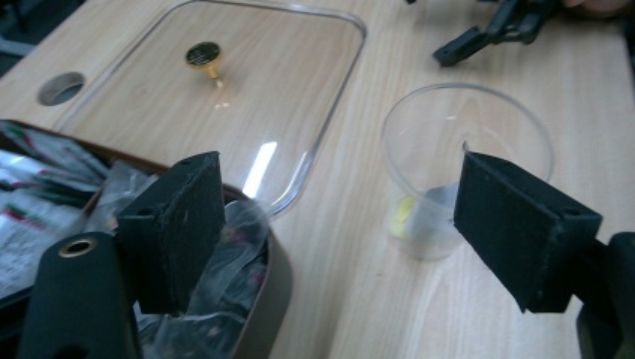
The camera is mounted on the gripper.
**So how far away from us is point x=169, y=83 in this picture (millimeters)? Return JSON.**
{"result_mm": 324}

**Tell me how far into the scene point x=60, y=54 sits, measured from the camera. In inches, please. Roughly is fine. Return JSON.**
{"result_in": 15}

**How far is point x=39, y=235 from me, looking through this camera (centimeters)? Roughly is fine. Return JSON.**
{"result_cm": 19}

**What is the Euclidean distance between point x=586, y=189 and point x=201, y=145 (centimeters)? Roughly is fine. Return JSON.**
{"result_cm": 29}

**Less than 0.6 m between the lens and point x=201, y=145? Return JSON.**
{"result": true}

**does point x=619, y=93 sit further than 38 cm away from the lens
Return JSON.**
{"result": false}

